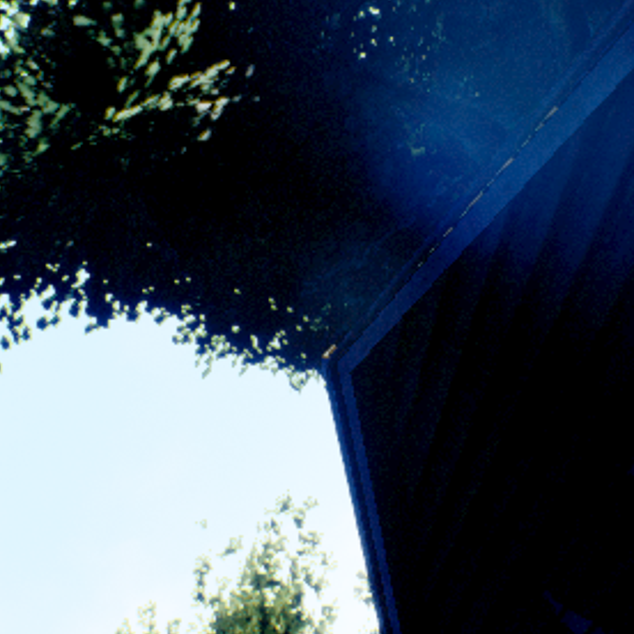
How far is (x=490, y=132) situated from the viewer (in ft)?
60.9

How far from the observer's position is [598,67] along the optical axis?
2.98 metres

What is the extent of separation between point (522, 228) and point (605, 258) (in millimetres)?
554

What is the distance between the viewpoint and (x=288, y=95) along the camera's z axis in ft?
61.3

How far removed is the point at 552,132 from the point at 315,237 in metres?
17.5

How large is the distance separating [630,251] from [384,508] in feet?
12.0

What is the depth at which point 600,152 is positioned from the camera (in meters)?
3.77

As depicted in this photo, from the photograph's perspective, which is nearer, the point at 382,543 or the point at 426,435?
the point at 426,435

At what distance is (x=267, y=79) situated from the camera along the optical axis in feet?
57.5

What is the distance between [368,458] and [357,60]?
12326mm

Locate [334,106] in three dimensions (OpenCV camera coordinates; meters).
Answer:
(0.51, -5.47, 18.45)

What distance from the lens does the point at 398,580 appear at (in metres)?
7.41

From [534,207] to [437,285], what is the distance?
3.87 feet

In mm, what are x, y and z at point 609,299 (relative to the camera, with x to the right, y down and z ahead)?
(1782, -116, 4280)

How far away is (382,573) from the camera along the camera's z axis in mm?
7334

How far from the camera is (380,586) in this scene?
7446 mm

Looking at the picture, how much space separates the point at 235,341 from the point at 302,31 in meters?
9.93

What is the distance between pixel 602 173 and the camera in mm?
3832

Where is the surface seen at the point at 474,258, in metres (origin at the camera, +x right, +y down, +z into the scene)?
(1.09, -0.42, 4.89)
